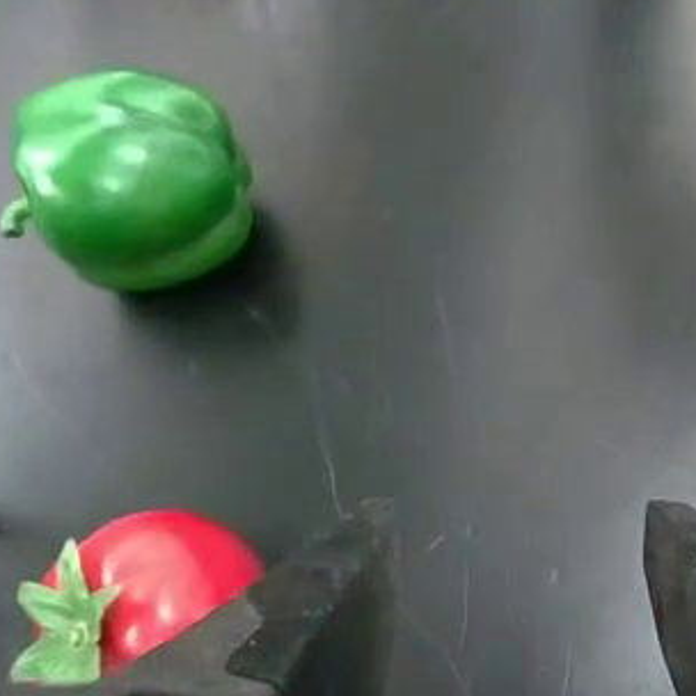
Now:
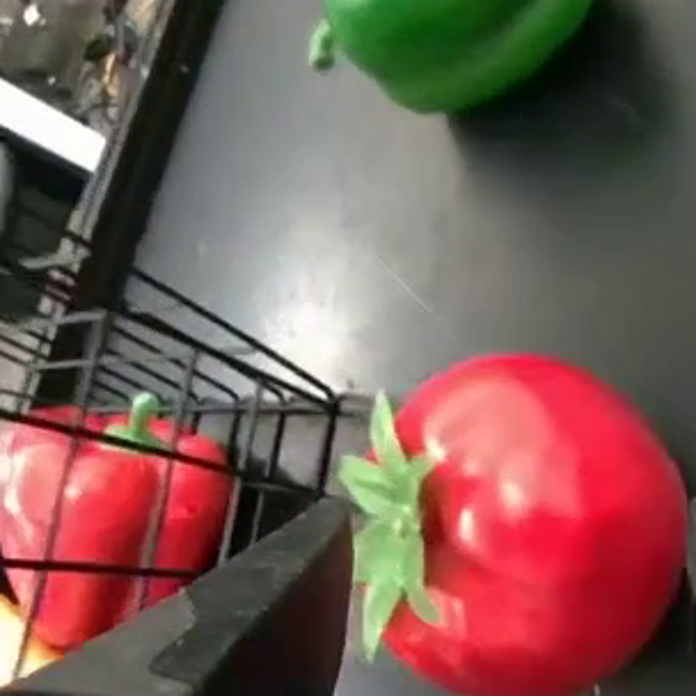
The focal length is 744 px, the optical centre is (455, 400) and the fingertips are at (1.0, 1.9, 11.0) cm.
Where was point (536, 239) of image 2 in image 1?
[175, 399]
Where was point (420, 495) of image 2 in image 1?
[102, 618]
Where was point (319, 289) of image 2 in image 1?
out of view
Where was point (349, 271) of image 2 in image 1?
[1, 400]
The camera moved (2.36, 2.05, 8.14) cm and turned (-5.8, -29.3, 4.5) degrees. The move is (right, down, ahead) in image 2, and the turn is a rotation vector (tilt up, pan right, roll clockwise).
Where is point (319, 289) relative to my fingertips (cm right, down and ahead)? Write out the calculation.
Match in image 1: out of view, so can't triangulate
Depth by eye ≈ 26.9 cm
Right of the camera = (x − centre x) × depth / focal length = (319 − 455) × 26.9 / 744 = -4.9 cm
Down from the camera = (y − centre y) × depth / focal length = (289 − 400) × 26.9 / 744 = -4.0 cm
From the fingertips = (right, down, depth) − fingertips = (-4.9, -4.0, 26.9) − (1.0, 1.9, 11.0) = (-5.9, -5.9, 15.9) cm
Between the fingers? no
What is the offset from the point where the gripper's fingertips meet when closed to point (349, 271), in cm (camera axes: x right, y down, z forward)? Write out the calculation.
Match in image 1: (1, 400)
Lens distortion: small
Corrected for the turn = (1, 400) rotated by (5.8, 29.3, -4.5) degrees = (426, 345)
Disparity in x = 426 − 349 = 77 px
Pixels from centre = 426 − 455 = -29 px
Depth = (focal length × move right − pixels from centre × move ahead) / disparity = (744 × 2.36 − (-29) × 8.14) / 77 = (1755.84 − (-236.06)) / 77 = 1991.9 / 77 = 25.9 cm
Right of the camera = (x − centre x) × depth / focal length = (349 − 455) × 25.9 / 744 = -3.7 cm
Down from the camera = (y − centre y) × depth / focal length = (271 − 400) × 25.9 / 744 = -4.5 cm
From the fingertips = (right, down, depth) − fingertips = (-3.7, -4.5, 25.9) − (1.0, 1.9, 11.0) = (-4.7, -6.4, 14.9) cm
Between the fingers? no
